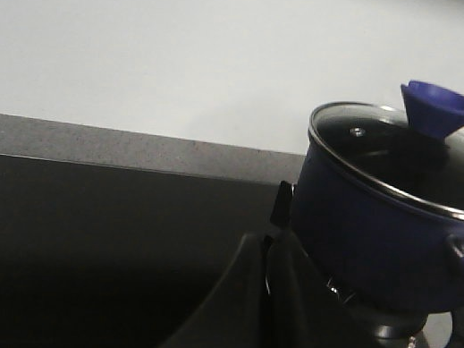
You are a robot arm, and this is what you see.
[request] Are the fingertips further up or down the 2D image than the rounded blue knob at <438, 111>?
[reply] Down.
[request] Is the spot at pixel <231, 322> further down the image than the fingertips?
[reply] Yes.
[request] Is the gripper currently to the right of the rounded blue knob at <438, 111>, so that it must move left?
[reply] No.
